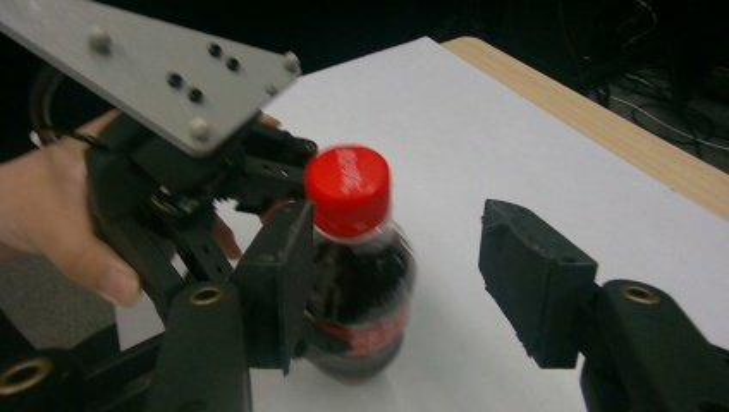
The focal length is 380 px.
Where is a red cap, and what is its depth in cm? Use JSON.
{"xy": [349, 191], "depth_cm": 12.6}
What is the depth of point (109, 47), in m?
0.107
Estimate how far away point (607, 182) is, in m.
0.374
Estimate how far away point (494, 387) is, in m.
0.252
